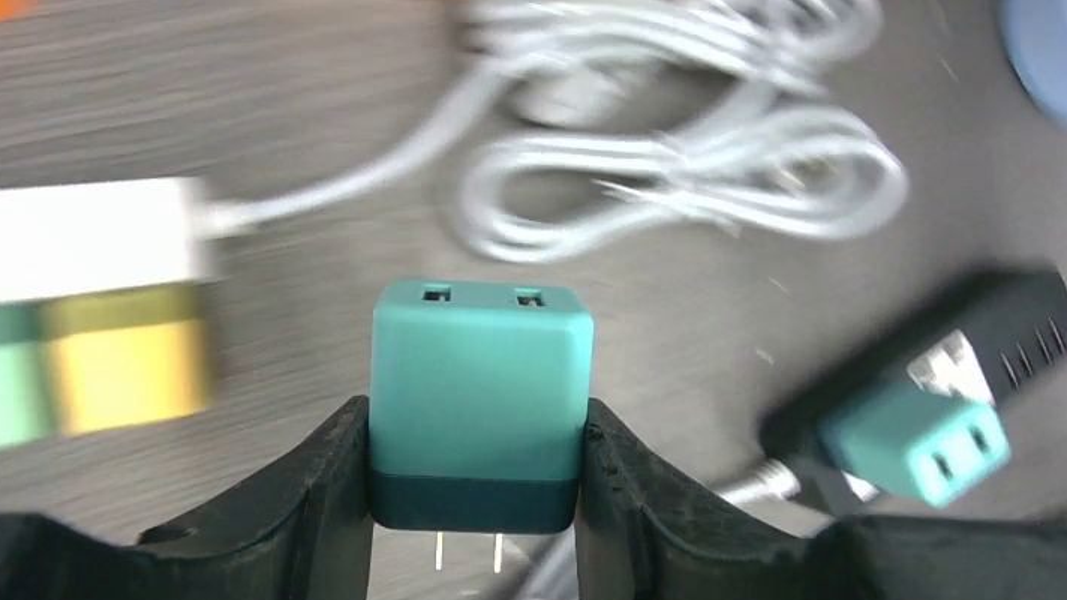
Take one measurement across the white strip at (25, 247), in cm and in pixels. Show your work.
Physical size ≈ 3.1 cm
Opposite edges: (21, 189), (29, 300)
Apparent size = √((29 − 21)² + (300 − 189)²) = 111 px
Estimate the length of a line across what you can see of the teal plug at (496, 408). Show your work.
Physical size ≈ 4.0 cm
Opposite edges: (370, 402), (587, 413)
Apparent size = √((587 − 370)² + (413 − 402)²) = 217 px
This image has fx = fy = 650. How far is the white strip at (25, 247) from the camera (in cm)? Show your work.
Depth = focal length × physical size ÷ apparent size = 650 × 3.1 ÷ 111 = 18.2 cm
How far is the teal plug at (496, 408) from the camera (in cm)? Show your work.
Depth = focal length × physical size ÷ apparent size = 650 × 4.0 ÷ 217 = 12.0 cm
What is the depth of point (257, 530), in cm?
7.5
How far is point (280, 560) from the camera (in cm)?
7.3
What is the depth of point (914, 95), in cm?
30.8
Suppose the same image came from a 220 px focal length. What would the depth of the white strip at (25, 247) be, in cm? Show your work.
Depth = focal length × physical size ÷ apparent size = 220 × 3.1 ÷ 111 = 6.1 cm
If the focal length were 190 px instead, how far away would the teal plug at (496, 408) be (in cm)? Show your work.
Depth = focal length × physical size ÷ apparent size = 190 × 4.0 ÷ 217 = 3.5 cm
